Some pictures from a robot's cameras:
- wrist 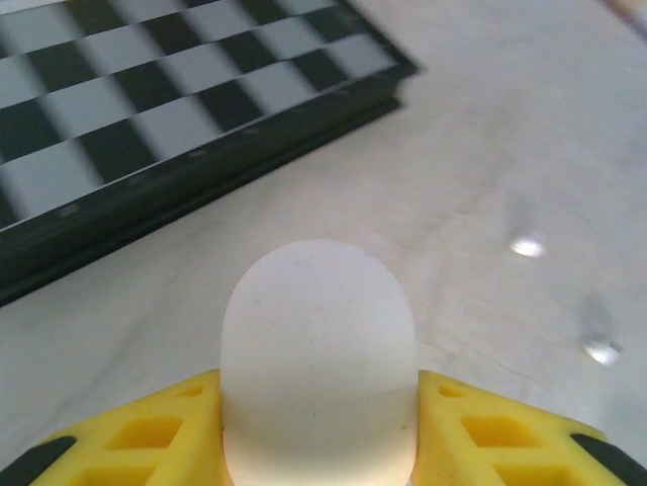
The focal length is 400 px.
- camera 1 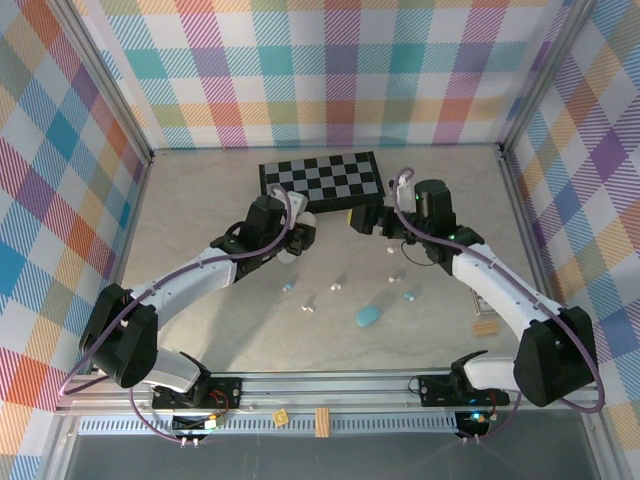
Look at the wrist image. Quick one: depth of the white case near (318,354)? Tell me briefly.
3.0 inches from the camera.
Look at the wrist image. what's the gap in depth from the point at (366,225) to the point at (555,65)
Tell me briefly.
Around 5.5 inches deeper.
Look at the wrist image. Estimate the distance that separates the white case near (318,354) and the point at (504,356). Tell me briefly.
That's roughly 9.4 inches.
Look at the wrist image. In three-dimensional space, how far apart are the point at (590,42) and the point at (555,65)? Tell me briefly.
Somewhere around 3.3 inches.
